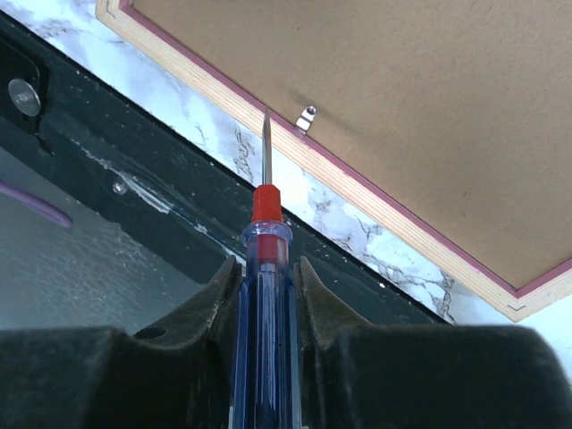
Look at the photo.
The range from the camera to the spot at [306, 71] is 20 centimetres.
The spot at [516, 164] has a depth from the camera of 19 centimetres.
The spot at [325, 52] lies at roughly 19 centimetres from the camera.
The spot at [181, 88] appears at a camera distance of 24 centimetres.
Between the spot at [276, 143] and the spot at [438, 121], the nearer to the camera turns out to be the spot at [438, 121].
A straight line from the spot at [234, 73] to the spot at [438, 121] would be 12 centimetres long.
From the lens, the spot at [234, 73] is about 22 centimetres away.
